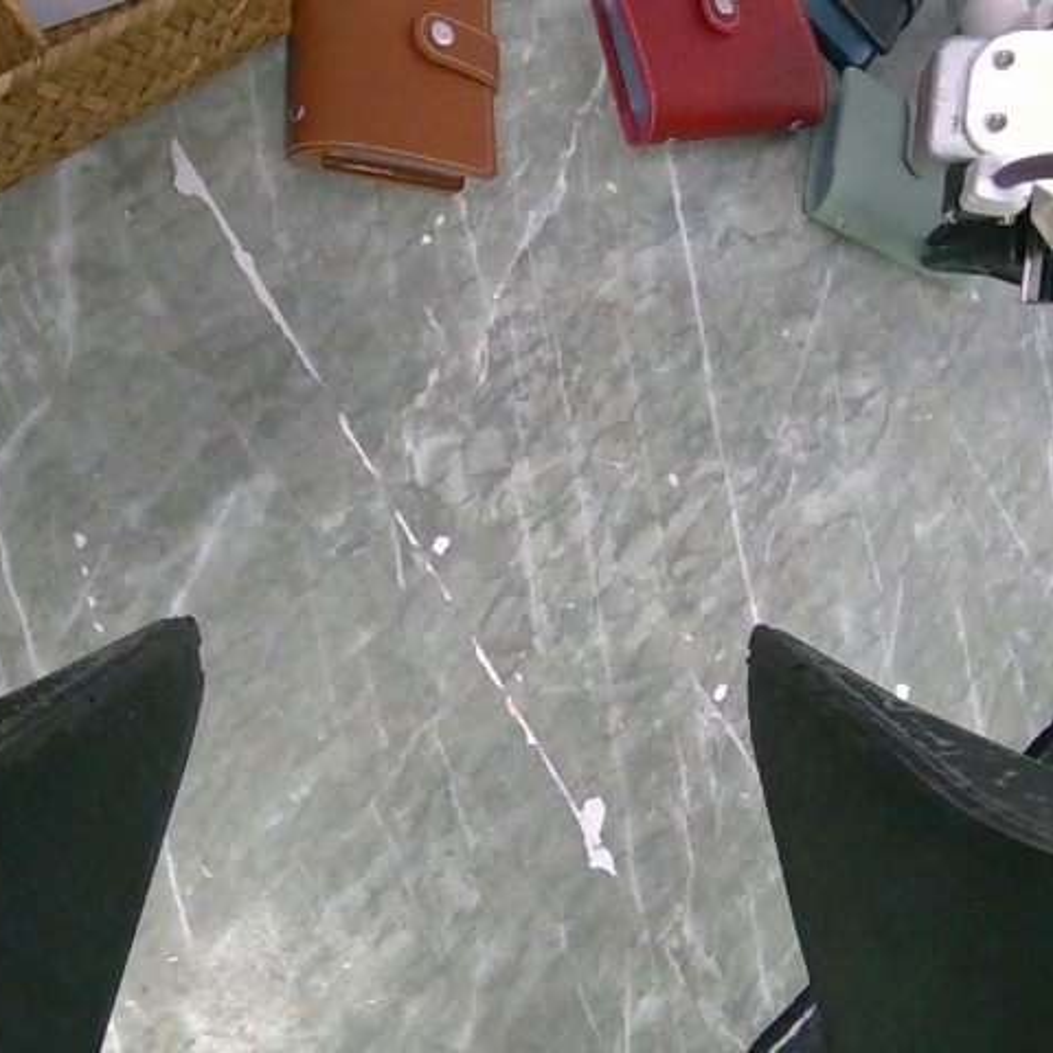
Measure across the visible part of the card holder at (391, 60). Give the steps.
Real size: about 8.0 cm
Edge pixels: (290, 96), (494, 96)
Size in pixels = 494 - 290 = 204 px
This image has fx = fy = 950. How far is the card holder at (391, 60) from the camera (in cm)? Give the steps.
Distance from the camera = focal length * real size / size in pixels = 950 * 8.0 / 204 = 37.3 cm
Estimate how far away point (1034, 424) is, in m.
0.514
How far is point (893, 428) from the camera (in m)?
0.470
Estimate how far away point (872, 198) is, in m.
0.460
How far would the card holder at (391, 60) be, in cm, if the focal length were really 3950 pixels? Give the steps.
Distance from the camera = focal length * real size / size in pixels = 3950 * 8.0 / 204 = 154.9 cm
